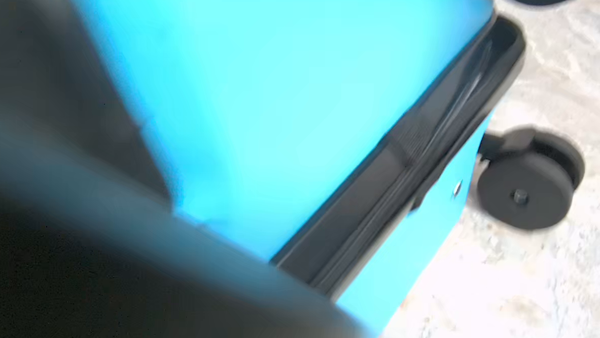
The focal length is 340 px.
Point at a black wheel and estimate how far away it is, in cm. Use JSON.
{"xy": [523, 184], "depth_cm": 23.2}
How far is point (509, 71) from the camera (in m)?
0.180
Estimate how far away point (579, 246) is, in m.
0.234
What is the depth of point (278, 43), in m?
0.073
